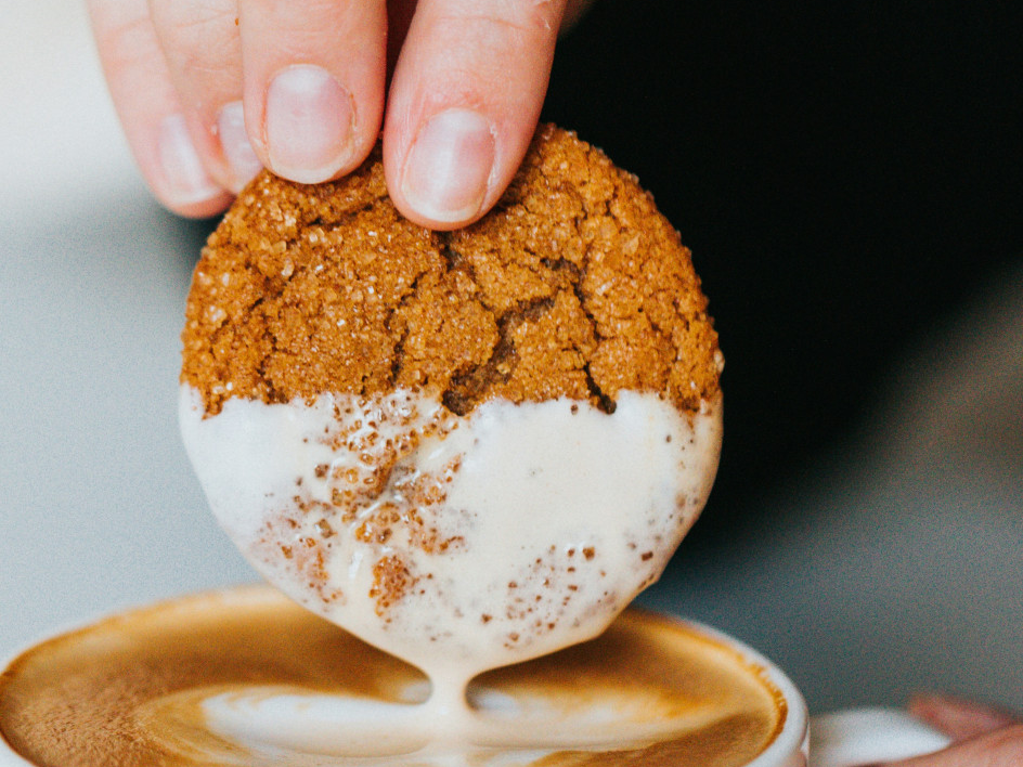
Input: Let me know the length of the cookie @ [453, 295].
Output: A ruler laid along the cookie @ [453, 295] would read about 5.9 centimeters.
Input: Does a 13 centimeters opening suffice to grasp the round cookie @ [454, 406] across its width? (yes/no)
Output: yes
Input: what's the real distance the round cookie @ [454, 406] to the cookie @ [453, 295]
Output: distance from the round cookie @ [454, 406] to the cookie @ [453, 295] is roughly 1.3 centimeters
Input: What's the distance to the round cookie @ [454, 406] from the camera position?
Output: The picture puts the round cookie @ [454, 406] at a depth of 22.1 centimeters.
